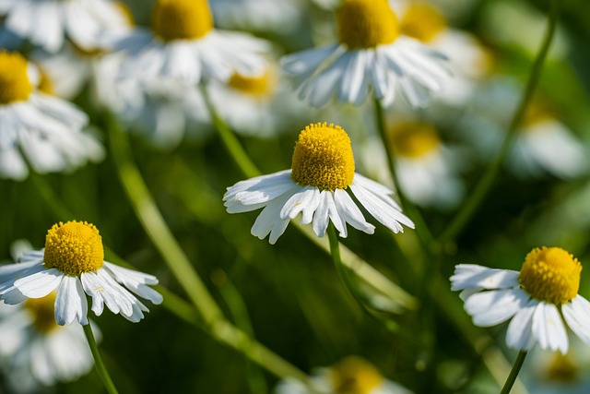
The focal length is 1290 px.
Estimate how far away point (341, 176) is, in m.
0.157
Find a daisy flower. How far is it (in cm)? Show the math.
Location: (315, 189)
Edges: (227, 191), (391, 191)
Span in pixels = 391 - 227 = 164 px
Physical span ≈ 2.0 cm
Distance = focal length · physical span / span in pixels = 1290 · 2.0 / 164 = 15.7 cm
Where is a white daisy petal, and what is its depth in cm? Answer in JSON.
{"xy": [482, 278], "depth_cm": 15.0}
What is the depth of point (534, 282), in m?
0.150
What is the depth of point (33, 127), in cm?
19.2
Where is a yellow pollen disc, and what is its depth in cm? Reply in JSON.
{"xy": [323, 158], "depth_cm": 15.7}
